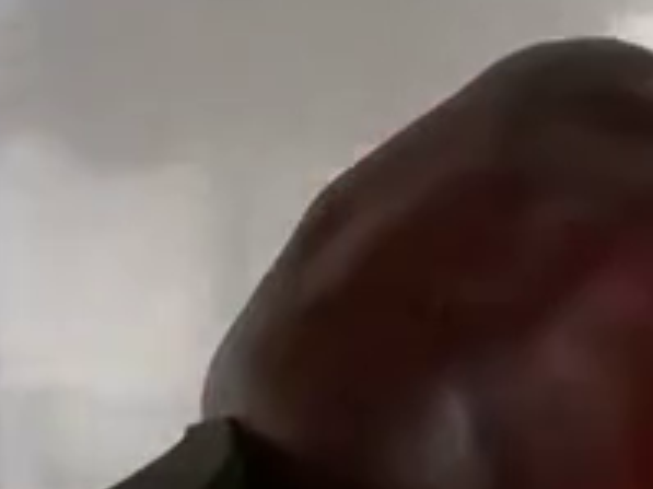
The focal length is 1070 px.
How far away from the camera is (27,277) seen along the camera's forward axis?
261 millimetres

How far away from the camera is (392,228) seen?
0.334 ft

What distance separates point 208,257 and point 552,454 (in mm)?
189

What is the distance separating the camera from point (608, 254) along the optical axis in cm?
9.2

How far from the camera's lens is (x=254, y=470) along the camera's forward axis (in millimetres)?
104

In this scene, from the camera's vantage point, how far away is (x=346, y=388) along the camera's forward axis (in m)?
0.098

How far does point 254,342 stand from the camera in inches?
4.26

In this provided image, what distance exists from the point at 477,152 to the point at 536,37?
0.192 metres

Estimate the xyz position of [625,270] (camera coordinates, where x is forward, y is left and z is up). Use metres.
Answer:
(0.092, -0.026, -0.002)

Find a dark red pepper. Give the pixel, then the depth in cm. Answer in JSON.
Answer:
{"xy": [546, 382], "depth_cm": 9.0}

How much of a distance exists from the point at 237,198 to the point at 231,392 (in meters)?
0.164

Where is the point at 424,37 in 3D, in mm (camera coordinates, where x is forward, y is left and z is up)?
(274, -26, 53)

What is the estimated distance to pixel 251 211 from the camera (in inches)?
10.74

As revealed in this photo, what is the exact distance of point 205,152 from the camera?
0.872ft

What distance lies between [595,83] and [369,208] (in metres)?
0.026
